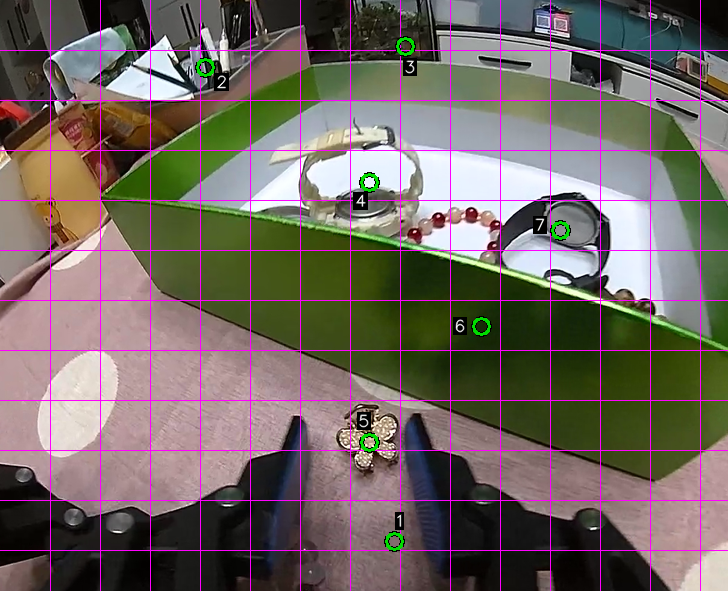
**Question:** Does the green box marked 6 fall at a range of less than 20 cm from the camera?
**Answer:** yes

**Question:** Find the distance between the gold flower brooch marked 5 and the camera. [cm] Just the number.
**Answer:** 11.4

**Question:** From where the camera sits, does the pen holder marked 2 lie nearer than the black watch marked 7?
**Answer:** no

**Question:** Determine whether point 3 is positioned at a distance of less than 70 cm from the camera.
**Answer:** no

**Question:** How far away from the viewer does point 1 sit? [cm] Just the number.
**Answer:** 10.0

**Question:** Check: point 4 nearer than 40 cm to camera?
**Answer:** yes

